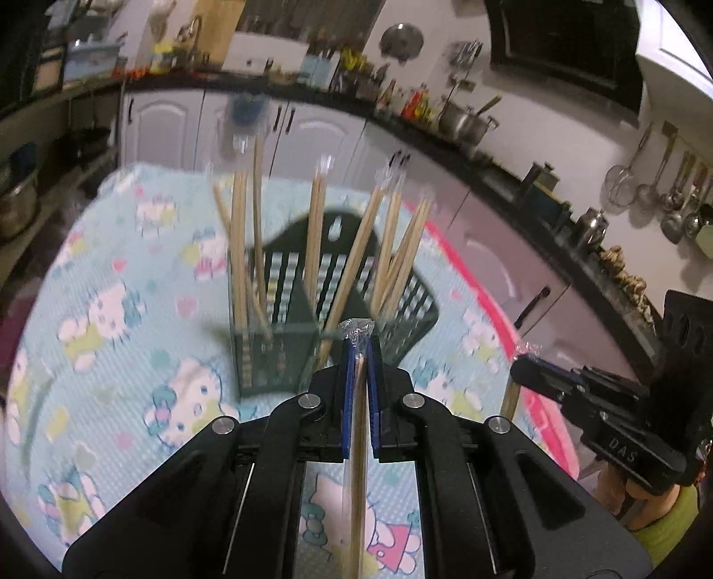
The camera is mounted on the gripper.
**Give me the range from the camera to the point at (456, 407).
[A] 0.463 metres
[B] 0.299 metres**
B

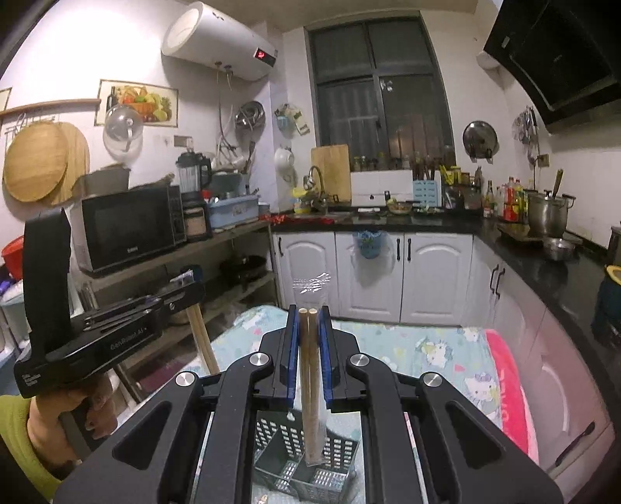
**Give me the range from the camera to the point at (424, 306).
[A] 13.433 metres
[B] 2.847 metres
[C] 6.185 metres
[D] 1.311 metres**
D

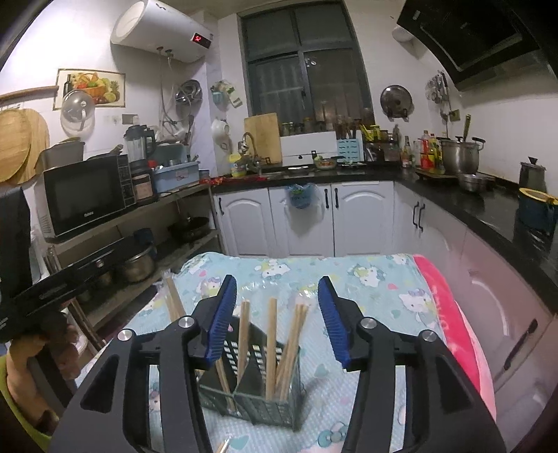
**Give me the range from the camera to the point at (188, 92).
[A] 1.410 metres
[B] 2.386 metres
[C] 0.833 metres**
A

